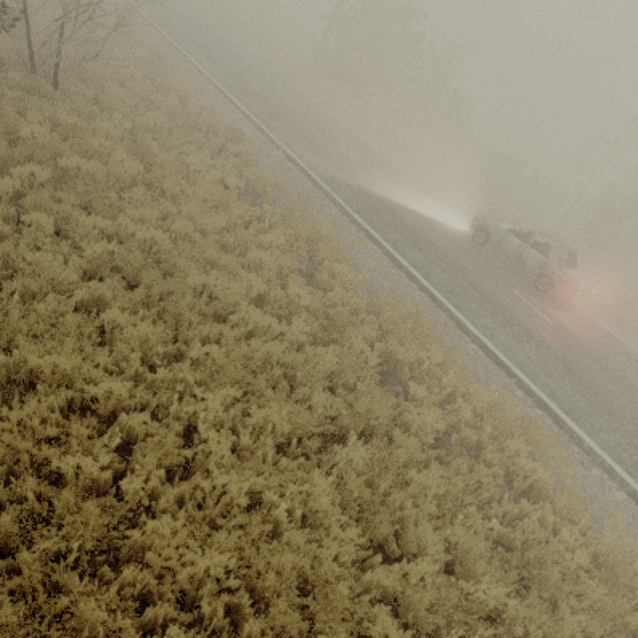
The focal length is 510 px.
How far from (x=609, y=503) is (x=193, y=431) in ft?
23.4

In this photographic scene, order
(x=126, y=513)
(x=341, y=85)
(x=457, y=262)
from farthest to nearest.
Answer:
(x=341, y=85)
(x=457, y=262)
(x=126, y=513)

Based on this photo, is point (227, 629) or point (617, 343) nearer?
point (227, 629)

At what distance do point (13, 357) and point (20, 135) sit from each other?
678 cm

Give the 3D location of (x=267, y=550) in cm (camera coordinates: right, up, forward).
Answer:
(-49, -219, 465)

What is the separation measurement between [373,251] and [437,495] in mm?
7923

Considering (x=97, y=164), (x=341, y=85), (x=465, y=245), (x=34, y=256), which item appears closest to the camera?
(x=34, y=256)

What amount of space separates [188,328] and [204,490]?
9.56ft

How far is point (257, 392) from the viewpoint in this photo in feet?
22.4

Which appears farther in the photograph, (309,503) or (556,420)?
(556,420)

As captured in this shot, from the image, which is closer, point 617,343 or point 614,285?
point 617,343

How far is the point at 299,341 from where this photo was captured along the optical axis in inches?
335

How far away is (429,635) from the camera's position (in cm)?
528

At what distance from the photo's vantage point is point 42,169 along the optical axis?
9185 millimetres

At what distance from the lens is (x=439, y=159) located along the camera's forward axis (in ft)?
92.4
